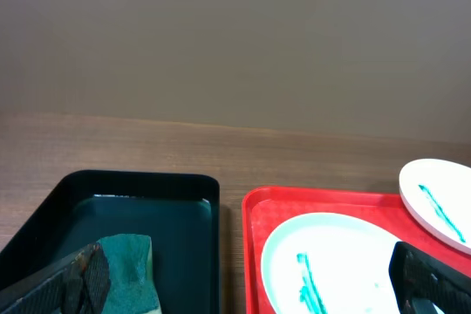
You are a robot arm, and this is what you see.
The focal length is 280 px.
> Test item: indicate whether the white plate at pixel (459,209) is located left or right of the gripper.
Right, I think.
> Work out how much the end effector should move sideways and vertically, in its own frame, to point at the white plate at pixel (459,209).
Move 0.309 metres to the right and 0.179 metres down.
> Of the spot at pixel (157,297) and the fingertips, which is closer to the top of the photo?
The fingertips are closer to the top edge than the spot at pixel (157,297).
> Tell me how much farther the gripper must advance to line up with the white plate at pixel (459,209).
0.268 metres from the fingertips.
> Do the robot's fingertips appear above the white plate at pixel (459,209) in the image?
No.
